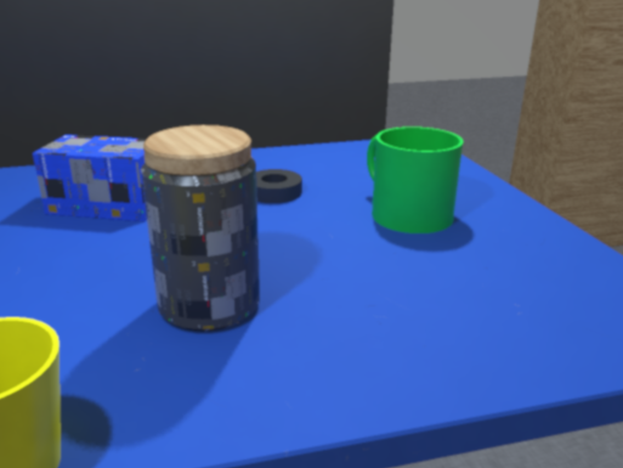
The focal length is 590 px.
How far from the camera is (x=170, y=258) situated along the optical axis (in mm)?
430

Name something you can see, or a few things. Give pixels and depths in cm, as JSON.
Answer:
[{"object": "box", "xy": [92, 178], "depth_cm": 62.5}, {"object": "cup", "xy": [0, 428], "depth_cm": 28.6}, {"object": "jar", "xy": [202, 225], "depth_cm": 41.4}, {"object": "mug", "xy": [414, 178], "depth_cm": 59.6}]

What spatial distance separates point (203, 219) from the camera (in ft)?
1.353

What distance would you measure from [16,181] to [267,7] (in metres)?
0.507

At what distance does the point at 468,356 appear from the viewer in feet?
1.433

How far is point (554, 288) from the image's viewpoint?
526 millimetres

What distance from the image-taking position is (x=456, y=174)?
2.009ft

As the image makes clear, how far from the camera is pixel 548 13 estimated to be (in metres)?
2.187

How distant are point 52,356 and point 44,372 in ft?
0.038

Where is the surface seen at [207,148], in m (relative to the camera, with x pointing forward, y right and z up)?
(0.409, -0.073, 0.059)

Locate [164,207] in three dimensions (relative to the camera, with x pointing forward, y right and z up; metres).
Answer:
(0.412, -0.103, 0.019)

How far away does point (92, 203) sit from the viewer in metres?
0.639

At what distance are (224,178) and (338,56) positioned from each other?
72.7 centimetres

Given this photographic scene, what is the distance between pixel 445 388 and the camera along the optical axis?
1.330 ft
